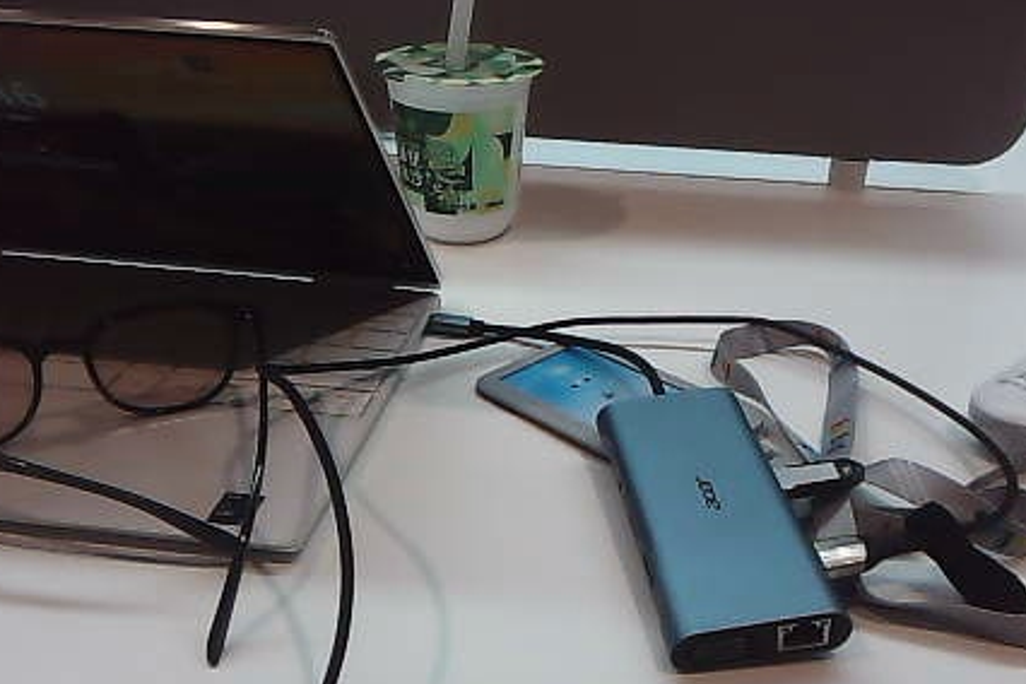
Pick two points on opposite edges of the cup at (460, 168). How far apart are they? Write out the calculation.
Physical size ≈ 9.5 cm
Edge pixels: (460, 68), (460, 242)
Size in the image = 242 - 68 = 174 px
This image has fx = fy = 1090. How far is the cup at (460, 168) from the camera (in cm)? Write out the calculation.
Distance = focal length · physical size / size in the image = 1090 · 9.5 / 174 = 59.5 cm
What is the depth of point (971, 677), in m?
0.330
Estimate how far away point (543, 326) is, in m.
0.518
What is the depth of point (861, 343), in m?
0.527
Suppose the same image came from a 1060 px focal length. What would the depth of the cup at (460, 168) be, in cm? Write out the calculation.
Distance = focal length · physical size / size in the image = 1060 · 9.5 / 174 = 57.9 cm
